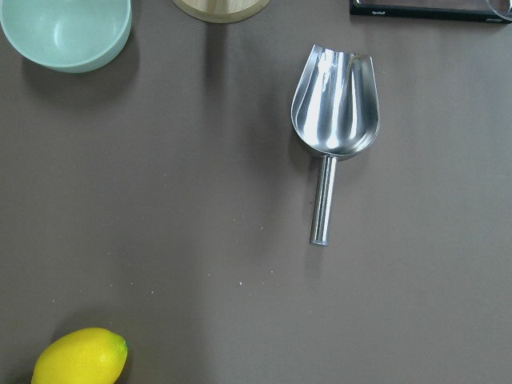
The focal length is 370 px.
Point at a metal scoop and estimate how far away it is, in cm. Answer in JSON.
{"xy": [334, 106], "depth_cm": 42.1}
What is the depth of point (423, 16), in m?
0.46
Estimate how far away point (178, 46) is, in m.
0.44
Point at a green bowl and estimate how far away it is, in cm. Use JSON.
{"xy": [74, 36], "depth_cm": 43.2}
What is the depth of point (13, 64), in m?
0.43
